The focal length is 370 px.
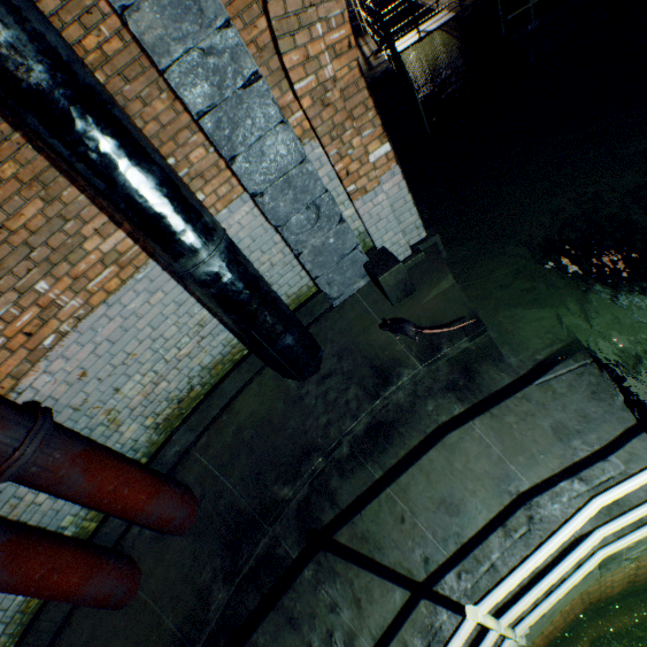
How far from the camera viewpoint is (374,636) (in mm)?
2622

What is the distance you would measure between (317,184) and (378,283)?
1.27 meters

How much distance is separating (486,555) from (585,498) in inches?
31.7

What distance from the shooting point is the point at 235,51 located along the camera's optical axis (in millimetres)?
3022

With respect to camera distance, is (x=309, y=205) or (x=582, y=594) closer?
(x=309, y=205)

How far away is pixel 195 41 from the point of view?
2.91 meters

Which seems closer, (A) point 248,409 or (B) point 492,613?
(B) point 492,613

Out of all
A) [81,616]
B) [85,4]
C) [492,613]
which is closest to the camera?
[492,613]

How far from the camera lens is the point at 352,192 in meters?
4.02

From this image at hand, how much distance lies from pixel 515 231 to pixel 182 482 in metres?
5.13

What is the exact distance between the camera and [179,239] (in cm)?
306

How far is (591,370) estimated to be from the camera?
10.3ft

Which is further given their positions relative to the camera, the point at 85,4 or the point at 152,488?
the point at 152,488

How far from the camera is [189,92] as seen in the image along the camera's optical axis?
305 cm

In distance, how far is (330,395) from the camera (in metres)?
4.14

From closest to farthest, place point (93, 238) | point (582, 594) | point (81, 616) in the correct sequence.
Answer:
point (93, 238) → point (81, 616) → point (582, 594)

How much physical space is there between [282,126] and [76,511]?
4.30 m

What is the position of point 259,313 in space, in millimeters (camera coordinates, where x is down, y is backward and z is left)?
(-97, -3686, 643)

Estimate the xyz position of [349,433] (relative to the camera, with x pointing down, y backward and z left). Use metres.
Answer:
(1.16, -3.82, -0.28)

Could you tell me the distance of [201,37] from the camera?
2.91 meters

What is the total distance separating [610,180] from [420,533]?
15.5 ft

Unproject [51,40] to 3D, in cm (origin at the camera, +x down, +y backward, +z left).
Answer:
(-174, -235, 169)

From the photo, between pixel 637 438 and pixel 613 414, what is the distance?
8.9 inches
